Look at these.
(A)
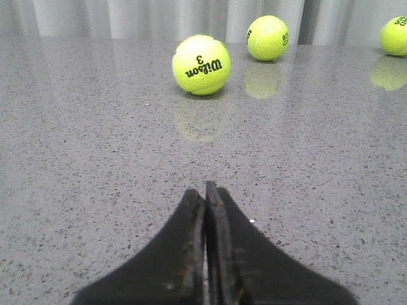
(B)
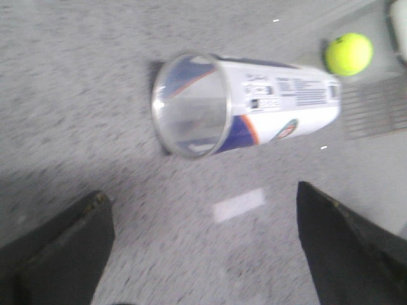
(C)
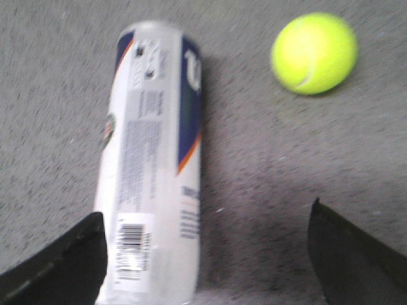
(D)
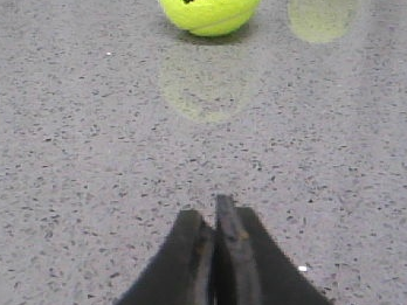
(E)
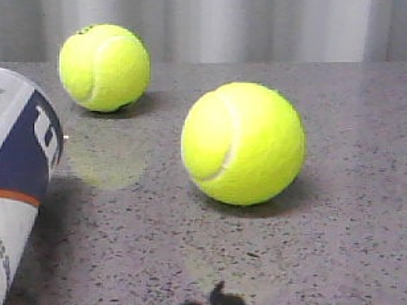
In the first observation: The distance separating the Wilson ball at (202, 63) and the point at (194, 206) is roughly 262 mm.
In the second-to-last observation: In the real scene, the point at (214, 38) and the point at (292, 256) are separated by 205 mm, point to point.
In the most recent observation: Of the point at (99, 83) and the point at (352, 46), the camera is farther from the point at (352, 46).
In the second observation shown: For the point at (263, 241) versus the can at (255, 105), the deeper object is the point at (263, 241).
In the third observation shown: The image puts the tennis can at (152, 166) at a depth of 211 mm.
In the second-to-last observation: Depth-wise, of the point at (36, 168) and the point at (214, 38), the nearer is the point at (36, 168).
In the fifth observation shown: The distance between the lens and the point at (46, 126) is 330 mm.
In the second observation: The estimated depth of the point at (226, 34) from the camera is 337 mm.
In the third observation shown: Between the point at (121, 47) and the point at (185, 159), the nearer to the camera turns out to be the point at (185, 159).
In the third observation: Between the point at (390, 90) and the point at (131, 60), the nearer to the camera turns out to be the point at (131, 60).
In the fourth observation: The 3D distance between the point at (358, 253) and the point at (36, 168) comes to 135 mm.
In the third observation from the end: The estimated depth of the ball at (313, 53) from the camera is 245 mm.
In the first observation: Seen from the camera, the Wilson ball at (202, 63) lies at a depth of 343 mm.
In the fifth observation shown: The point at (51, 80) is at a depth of 580 mm.
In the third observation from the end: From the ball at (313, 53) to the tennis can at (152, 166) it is 151 mm.
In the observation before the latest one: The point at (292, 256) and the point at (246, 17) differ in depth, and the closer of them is the point at (292, 256).
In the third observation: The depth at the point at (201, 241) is 257 mm.
